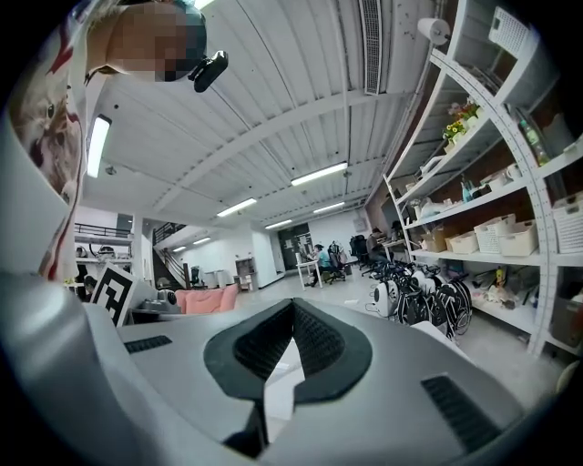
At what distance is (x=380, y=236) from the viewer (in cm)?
343.7

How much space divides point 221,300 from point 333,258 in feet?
11.080

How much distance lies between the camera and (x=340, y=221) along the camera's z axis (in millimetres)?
4777

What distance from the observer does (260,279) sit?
4804mm

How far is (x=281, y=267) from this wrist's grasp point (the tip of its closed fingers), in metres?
5.128

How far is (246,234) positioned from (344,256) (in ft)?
11.659

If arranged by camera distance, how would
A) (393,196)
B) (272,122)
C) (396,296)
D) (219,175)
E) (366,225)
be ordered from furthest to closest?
(366,225)
(219,175)
(393,196)
(272,122)
(396,296)

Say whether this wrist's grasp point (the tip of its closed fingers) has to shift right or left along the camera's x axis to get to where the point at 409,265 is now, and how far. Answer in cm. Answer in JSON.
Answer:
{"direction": "right", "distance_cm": 177.7}

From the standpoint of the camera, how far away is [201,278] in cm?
475.4

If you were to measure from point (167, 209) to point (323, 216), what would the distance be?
5.136 m

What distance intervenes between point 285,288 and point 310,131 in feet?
13.815

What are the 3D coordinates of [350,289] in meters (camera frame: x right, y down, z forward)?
(1.248, 1.268, 2.752)

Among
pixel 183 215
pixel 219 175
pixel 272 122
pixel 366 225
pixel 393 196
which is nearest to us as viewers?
pixel 272 122

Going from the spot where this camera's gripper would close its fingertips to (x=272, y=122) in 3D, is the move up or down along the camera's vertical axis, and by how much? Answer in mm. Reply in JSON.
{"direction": "up", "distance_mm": 1636}

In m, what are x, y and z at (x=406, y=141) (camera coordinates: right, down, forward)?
(2.079, -1.668, 1.804)

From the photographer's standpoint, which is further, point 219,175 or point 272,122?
point 219,175

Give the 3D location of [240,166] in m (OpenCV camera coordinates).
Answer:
(-1.072, -1.332, 2.497)

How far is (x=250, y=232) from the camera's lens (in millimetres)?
5005

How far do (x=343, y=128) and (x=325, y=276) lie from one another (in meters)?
3.761

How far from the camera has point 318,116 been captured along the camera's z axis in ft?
5.617

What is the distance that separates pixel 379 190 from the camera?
3.955 metres

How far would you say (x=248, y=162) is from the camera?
2.462 metres

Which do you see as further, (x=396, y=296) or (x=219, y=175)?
(x=219, y=175)

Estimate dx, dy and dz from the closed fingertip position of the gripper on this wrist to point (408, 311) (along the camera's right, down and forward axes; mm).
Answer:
(1013, 643, 778)

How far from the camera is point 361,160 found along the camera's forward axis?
3007mm

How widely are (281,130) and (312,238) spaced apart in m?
3.576

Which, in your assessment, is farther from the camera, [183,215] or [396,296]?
[183,215]
